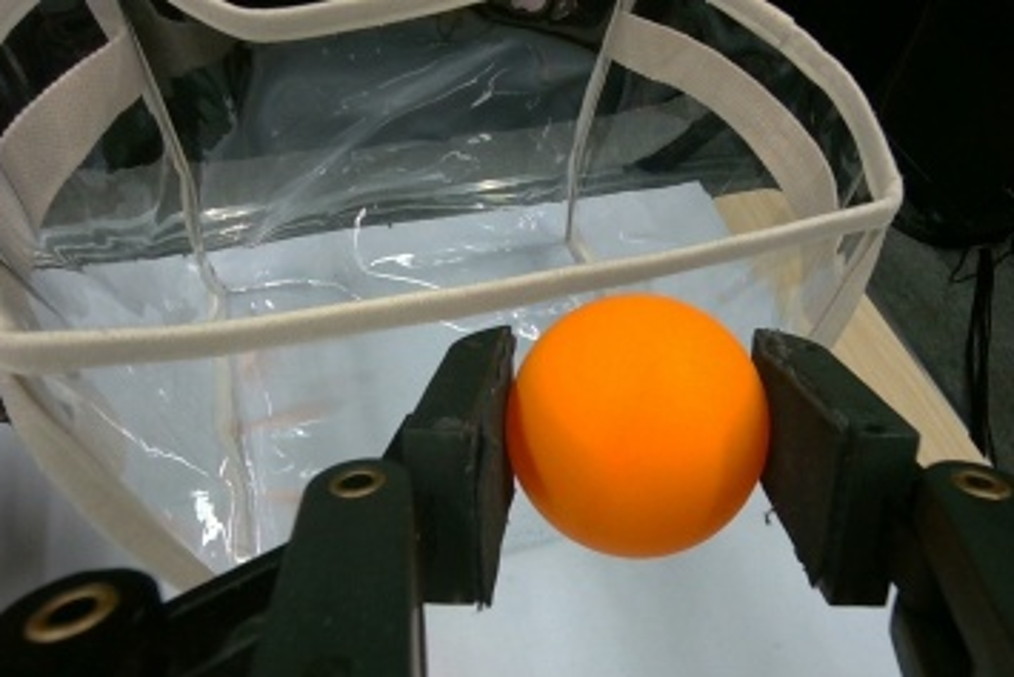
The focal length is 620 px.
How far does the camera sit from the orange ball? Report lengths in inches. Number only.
3.4
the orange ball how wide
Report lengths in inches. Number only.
1.5
